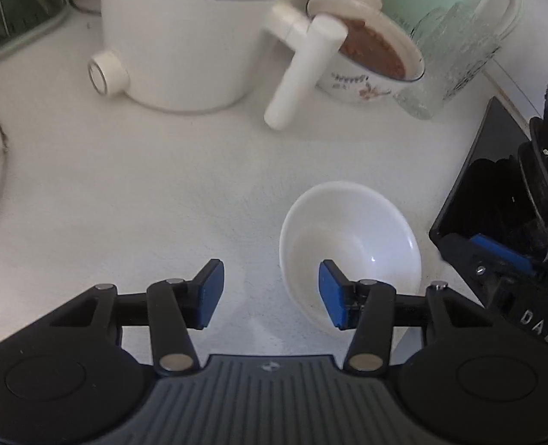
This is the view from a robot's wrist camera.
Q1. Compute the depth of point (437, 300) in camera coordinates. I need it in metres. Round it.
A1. 0.09

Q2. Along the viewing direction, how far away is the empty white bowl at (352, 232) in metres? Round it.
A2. 0.28

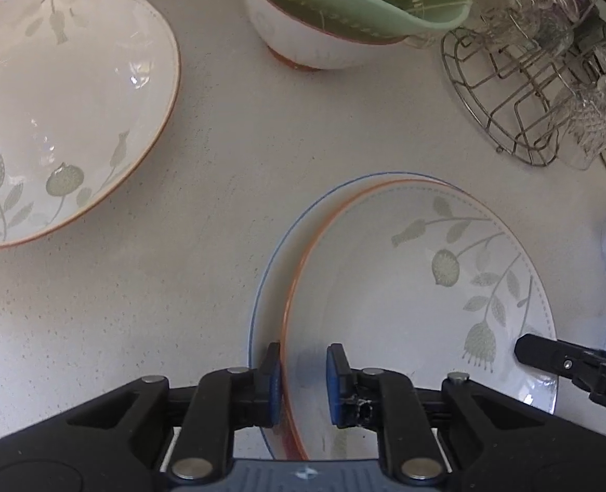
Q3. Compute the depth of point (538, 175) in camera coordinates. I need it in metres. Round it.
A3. 0.32

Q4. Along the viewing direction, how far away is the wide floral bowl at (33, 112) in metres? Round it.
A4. 0.18

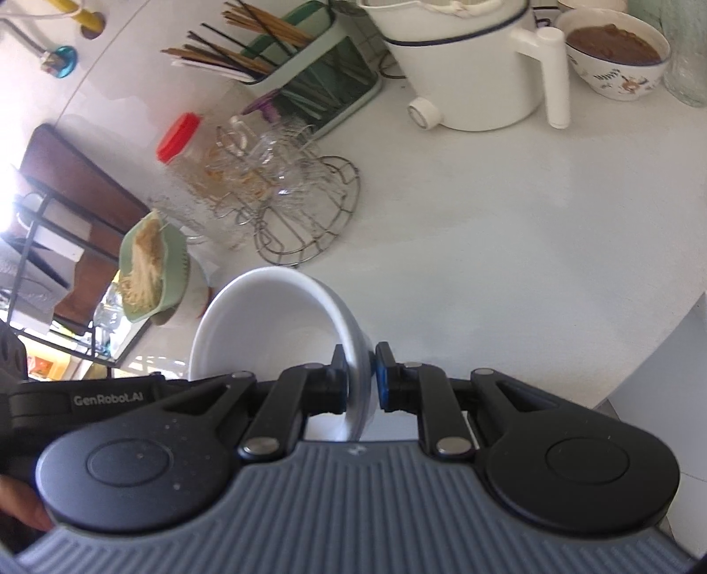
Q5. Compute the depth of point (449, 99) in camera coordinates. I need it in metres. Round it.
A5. 0.30

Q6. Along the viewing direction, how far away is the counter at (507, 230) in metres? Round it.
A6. 0.28

